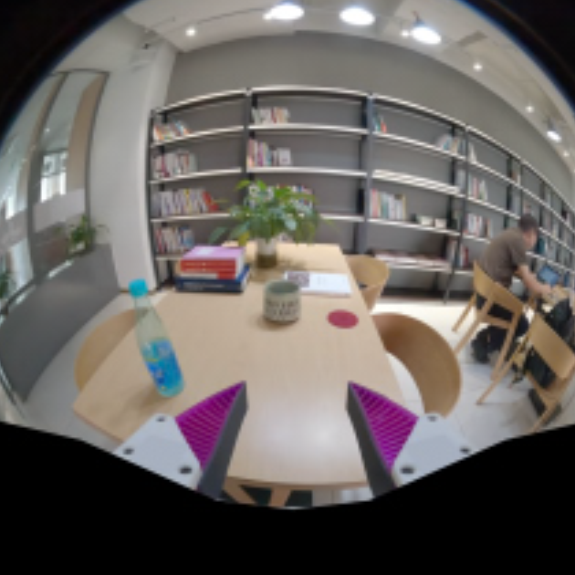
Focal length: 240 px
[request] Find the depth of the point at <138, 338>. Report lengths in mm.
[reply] 338 mm
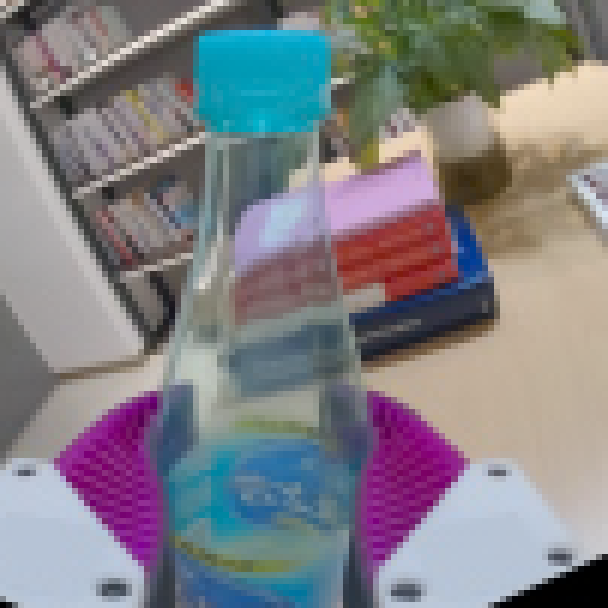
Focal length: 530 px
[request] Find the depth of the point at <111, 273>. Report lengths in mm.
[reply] 2221 mm
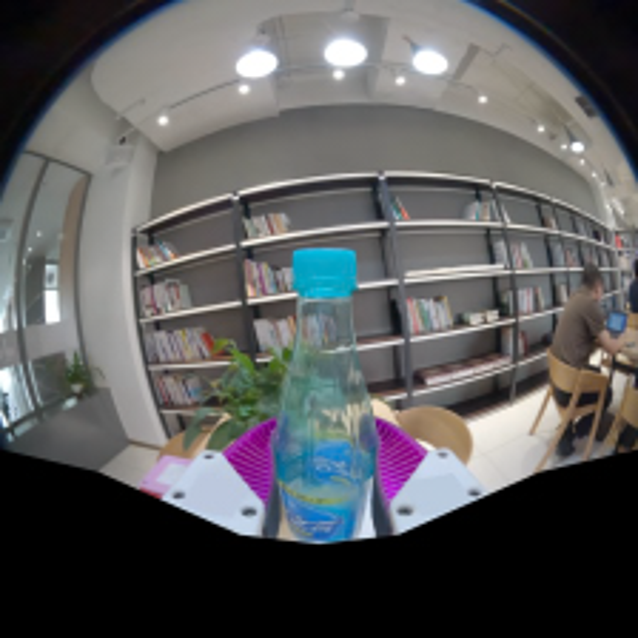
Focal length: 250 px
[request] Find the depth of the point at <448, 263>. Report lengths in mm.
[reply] 1887 mm
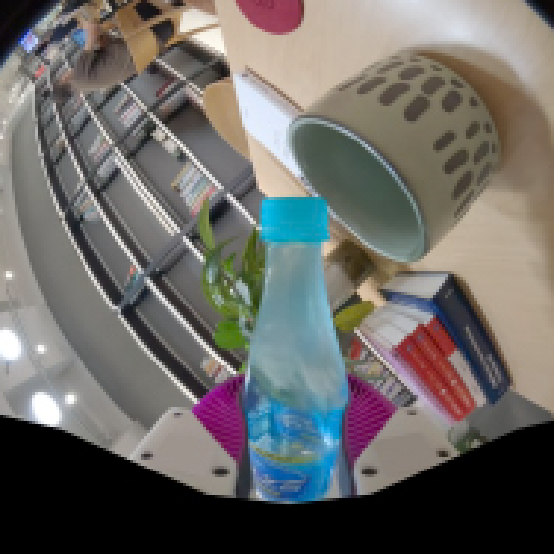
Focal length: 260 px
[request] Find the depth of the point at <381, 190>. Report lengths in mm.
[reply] 153 mm
